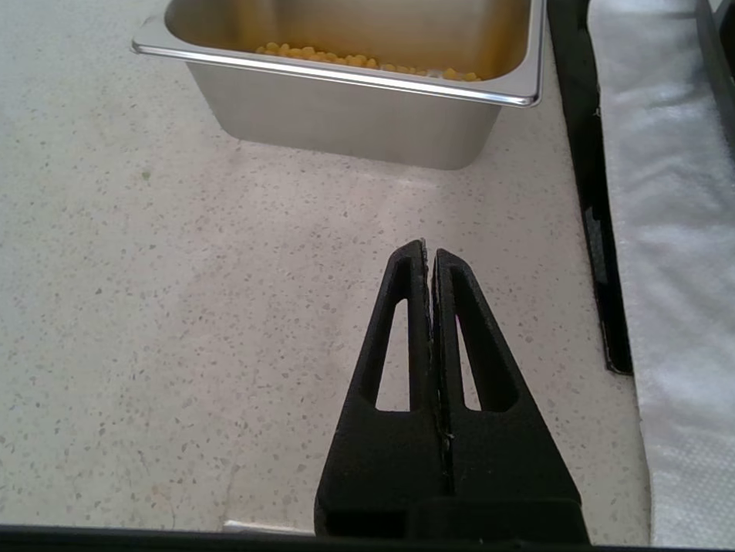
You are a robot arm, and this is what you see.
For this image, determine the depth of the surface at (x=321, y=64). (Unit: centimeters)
That's 29.8cm.
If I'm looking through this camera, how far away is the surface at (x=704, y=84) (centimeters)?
38.6cm, roughly.
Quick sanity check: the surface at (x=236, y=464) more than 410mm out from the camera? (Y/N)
N
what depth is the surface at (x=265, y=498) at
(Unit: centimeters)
Around 24.3cm.
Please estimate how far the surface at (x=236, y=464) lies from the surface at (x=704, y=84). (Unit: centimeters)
About 43.3cm apart.
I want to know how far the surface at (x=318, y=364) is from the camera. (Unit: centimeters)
Somewhere near 28.0cm.
